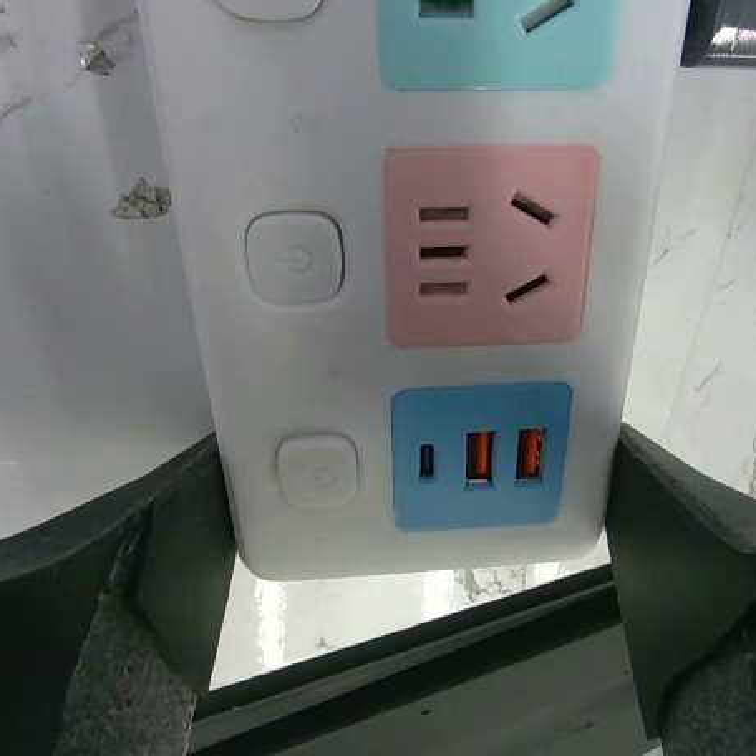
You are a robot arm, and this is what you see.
[request] The pink outlet — how wide is it in reality?
[reply] From the image, the width of the pink outlet is estimated at 1.3 inches.
[request] For this image, determine the depth of the socket seen at (466, 25).
[reply] The socket seen at (466, 25) is at a depth of 3.5 inches.
